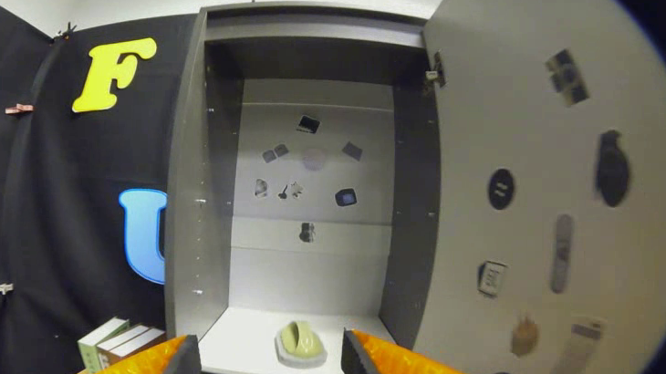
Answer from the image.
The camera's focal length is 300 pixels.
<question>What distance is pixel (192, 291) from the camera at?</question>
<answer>37.5 cm</answer>
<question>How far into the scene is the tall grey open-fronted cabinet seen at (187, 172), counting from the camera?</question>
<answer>36.6 cm</answer>
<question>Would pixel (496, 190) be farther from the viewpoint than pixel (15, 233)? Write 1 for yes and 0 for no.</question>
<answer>0</answer>
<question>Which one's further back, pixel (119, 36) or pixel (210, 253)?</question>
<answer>pixel (119, 36)</answer>
